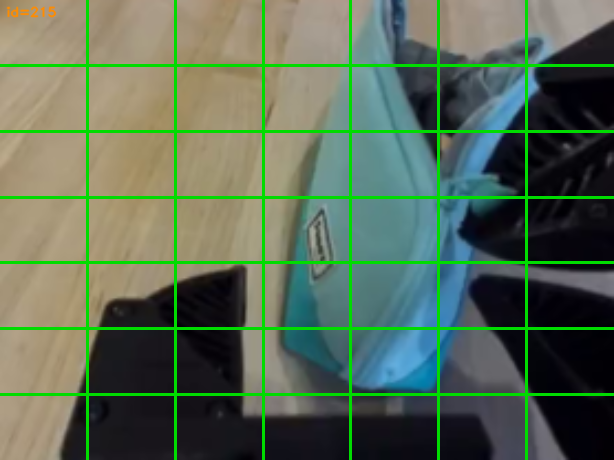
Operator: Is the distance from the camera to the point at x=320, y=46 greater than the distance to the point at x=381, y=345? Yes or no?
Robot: yes
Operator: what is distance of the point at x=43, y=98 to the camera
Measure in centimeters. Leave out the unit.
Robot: 31.3
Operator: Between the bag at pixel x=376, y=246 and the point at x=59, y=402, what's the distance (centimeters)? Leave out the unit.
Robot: 15.2
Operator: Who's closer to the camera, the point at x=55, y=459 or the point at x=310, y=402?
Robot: point at x=55, y=459
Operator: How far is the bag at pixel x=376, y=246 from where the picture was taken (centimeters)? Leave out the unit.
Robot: 21.1
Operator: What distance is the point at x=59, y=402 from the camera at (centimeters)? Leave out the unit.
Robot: 21.0
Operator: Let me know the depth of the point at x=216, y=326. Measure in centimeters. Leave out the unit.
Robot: 13.6
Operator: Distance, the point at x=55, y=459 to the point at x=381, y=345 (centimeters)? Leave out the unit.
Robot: 14.1
